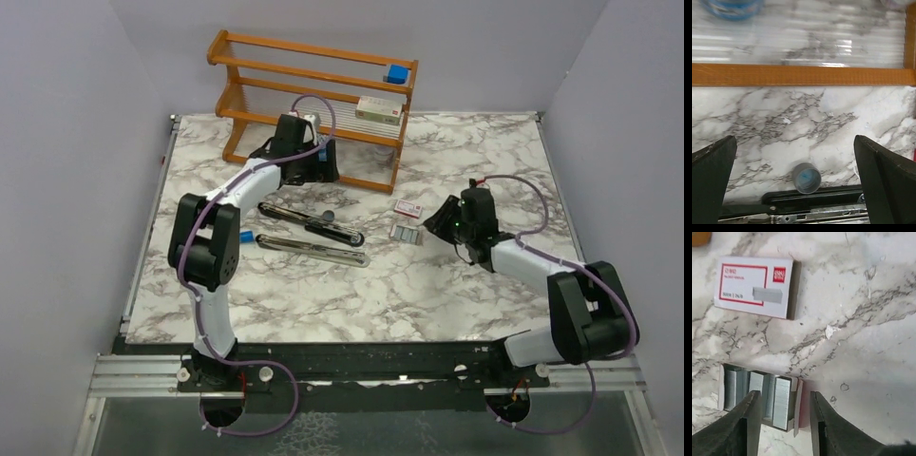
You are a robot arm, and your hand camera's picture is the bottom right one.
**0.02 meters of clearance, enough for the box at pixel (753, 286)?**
No.

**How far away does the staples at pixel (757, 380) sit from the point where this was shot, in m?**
Approx. 0.205 meters.

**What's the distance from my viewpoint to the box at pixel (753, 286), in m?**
Approx. 0.199 meters.

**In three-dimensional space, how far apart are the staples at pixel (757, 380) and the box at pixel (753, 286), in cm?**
Approx. 6.8 centimeters.

